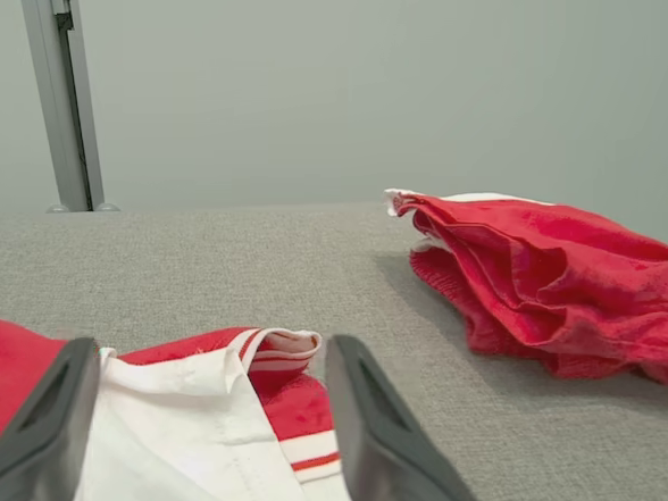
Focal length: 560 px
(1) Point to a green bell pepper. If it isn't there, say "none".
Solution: none
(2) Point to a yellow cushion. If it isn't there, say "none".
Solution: none
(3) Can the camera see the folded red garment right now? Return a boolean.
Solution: true
